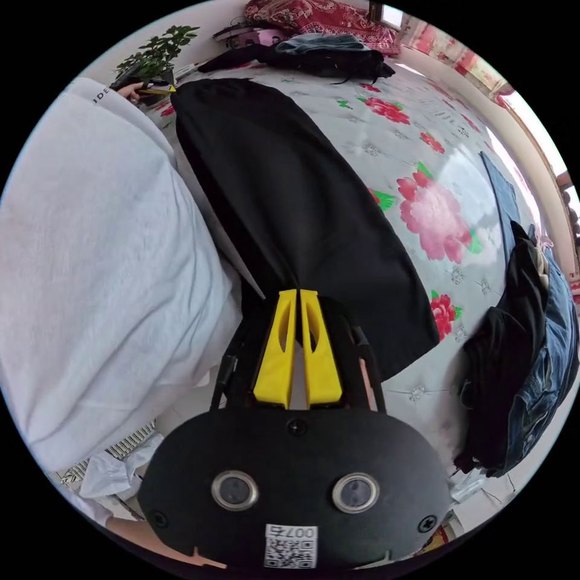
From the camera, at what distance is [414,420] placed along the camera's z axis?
24.2cm

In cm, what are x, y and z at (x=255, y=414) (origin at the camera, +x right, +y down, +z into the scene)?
(-1.2, 3.9, 4.8)

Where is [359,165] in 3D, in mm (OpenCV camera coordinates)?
(137, -261, 262)

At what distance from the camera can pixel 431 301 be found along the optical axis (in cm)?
24.7

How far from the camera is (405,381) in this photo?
0.811 ft

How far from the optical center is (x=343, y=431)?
1.65 inches

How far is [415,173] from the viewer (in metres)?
0.255

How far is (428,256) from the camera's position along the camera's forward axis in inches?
9.84

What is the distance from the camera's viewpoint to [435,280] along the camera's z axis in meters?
0.248

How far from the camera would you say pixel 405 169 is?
256 mm

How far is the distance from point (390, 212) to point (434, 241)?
0.355 feet

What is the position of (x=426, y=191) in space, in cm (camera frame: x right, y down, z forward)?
(29.4, -22.8, 25.3)

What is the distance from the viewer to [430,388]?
0.796ft
